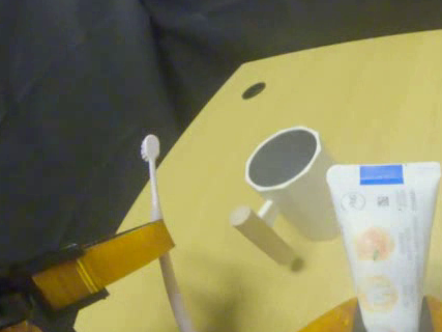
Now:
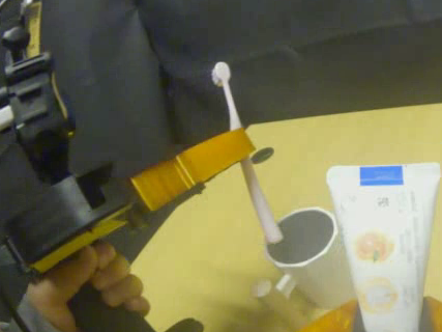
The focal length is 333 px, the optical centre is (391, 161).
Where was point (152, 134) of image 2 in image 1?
[144, 81]
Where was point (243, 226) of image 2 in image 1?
[234, 163]
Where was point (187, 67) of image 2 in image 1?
[177, 18]
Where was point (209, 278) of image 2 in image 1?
[200, 218]
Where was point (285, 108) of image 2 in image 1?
[276, 43]
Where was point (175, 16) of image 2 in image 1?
out of view
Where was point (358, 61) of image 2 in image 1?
out of view
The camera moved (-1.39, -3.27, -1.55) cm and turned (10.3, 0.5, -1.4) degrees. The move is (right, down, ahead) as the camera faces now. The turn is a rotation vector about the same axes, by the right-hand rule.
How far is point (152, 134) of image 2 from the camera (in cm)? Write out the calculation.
Match in image 1: (144, 81)
Lens distortion: too large to triangulate
Depth ≈ 81.6 cm
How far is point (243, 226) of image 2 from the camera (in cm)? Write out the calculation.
Match in image 1: (234, 163)
Lens distortion: too large to triangulate
Depth ≈ 46.0 cm
